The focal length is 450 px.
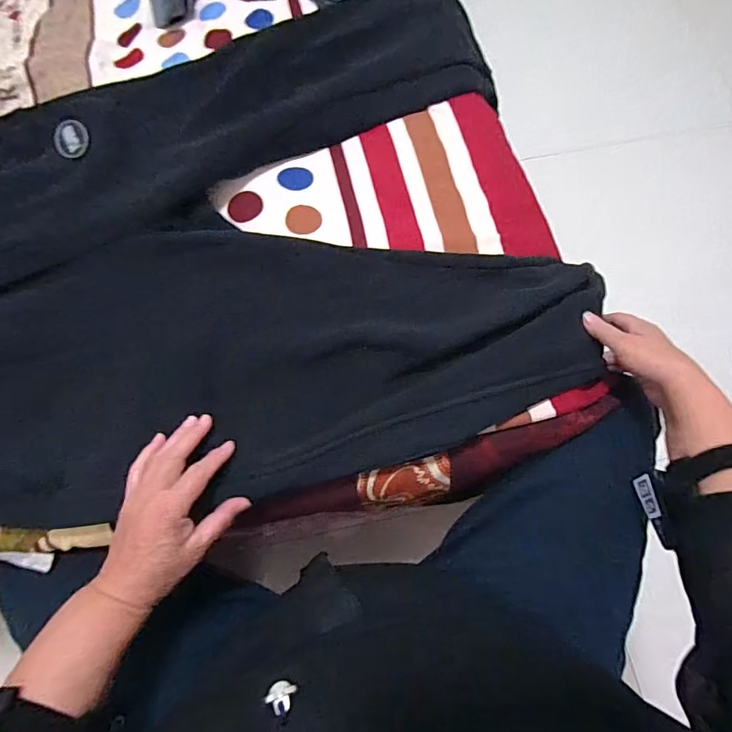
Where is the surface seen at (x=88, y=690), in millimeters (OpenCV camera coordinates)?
(-194, 226, 340)

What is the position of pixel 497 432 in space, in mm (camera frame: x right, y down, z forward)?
(133, 65, 453)

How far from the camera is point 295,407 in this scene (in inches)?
17.71

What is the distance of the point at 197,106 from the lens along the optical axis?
0.553 m

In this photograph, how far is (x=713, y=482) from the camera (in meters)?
0.350

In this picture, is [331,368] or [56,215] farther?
[56,215]

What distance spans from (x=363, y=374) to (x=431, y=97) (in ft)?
1.235

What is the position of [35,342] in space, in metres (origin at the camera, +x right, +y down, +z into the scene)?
(-0.345, -0.027, 0.488)

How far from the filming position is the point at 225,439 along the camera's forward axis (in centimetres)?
44.8

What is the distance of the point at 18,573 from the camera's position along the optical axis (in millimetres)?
484

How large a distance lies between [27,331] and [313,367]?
30.8cm

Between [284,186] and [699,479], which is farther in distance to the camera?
[284,186]

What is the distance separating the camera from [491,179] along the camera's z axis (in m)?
0.518

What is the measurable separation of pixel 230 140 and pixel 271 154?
5.1 centimetres

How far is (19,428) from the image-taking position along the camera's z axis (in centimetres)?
46.1

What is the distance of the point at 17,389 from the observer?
0.472m

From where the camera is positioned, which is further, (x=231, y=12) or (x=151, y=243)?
(x=231, y=12)

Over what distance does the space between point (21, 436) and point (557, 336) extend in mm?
543

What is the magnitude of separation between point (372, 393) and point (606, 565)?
0.906 feet

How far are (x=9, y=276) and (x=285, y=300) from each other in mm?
305

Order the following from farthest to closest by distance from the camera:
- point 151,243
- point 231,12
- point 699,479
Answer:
point 231,12 → point 151,243 → point 699,479

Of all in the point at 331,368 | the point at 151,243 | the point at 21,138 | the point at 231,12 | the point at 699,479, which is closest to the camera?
the point at 699,479

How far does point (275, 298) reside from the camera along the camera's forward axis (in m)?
0.486
